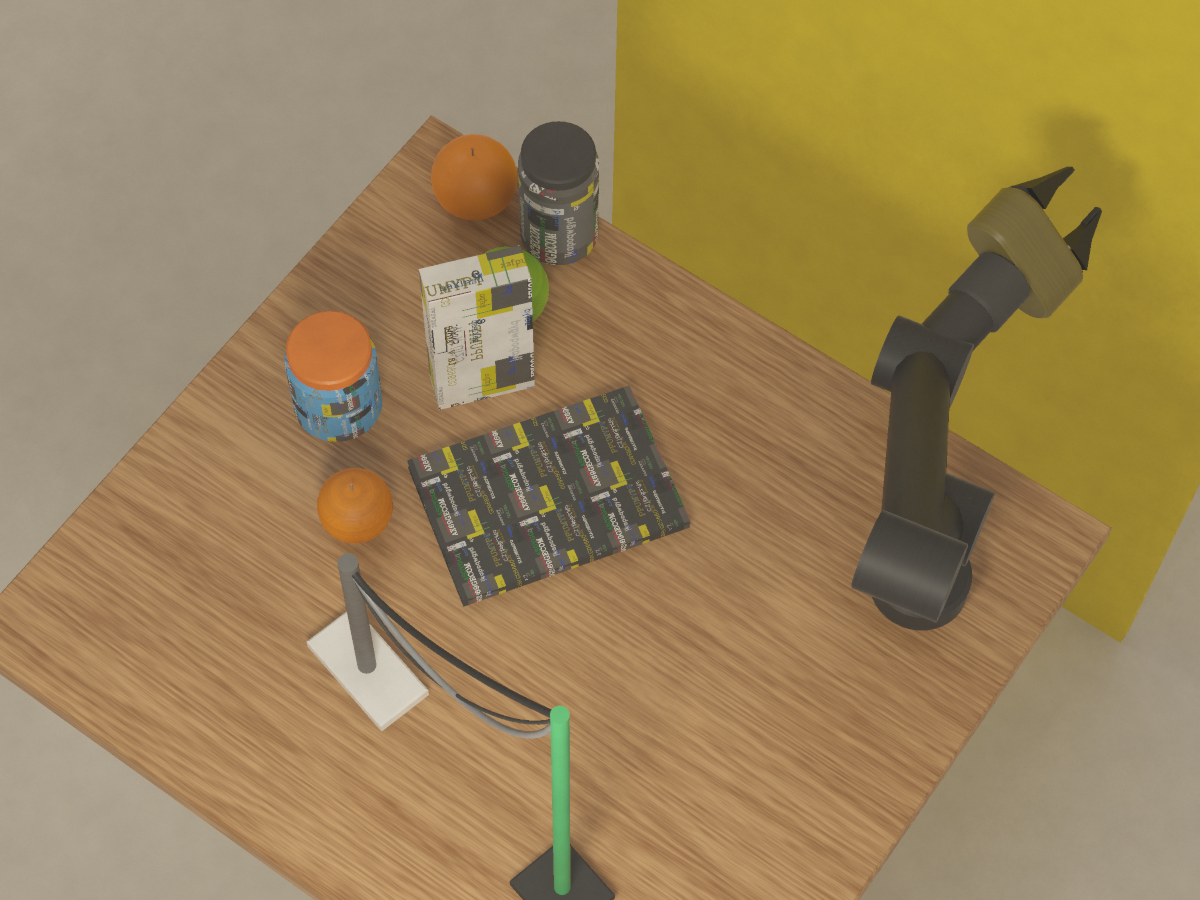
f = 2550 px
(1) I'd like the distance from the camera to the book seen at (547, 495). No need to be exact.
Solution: approximately 2.3 metres
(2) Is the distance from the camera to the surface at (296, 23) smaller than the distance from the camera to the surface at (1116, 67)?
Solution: no
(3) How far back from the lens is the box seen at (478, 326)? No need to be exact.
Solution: approximately 2.2 metres
